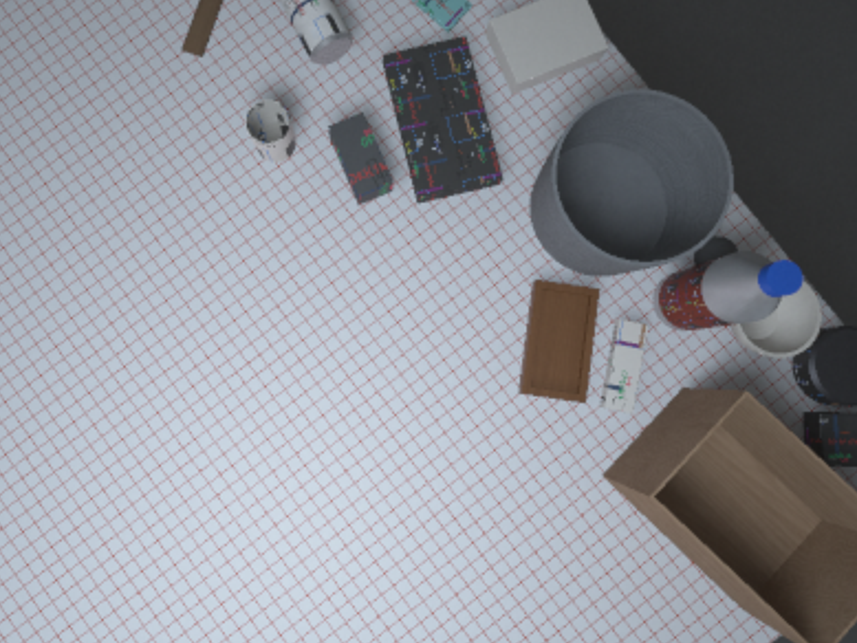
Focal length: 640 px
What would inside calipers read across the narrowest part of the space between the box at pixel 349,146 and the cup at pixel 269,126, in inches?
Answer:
1.5
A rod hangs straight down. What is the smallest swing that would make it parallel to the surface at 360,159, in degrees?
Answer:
90
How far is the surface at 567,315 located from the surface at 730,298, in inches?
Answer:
6.6
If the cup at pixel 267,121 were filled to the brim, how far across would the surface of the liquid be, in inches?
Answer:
1.8
